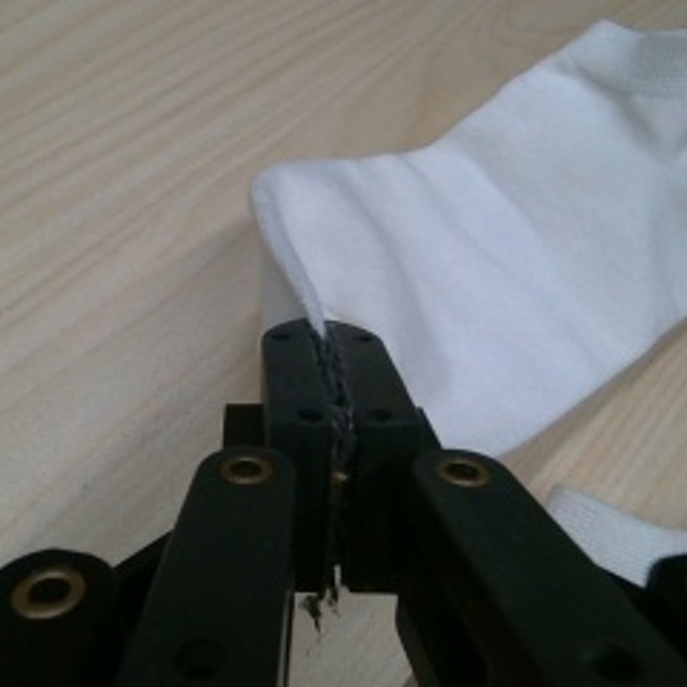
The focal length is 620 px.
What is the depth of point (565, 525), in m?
0.124
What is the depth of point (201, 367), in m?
0.151
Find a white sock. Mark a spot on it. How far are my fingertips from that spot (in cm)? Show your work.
Where the fingertips would meet: pixel (316, 385), depth ≈ 11.4 cm
White sock: pixel (522, 244), depth ≈ 16.7 cm
Ahead = object depth − fingertip depth = 16.7 − 11.4 = 5.3 cm
Right of the fingertips ≈ 6.0 cm
Down from the fingertips ≈ -3.4 cm
Total distance = √(ahead² + right² + down²) = √(5.3² + 6.0² + (-3.4)²) = 8.7 cm
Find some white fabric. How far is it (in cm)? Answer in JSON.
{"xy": [622, 542], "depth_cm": 12.2}
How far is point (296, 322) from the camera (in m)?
0.105
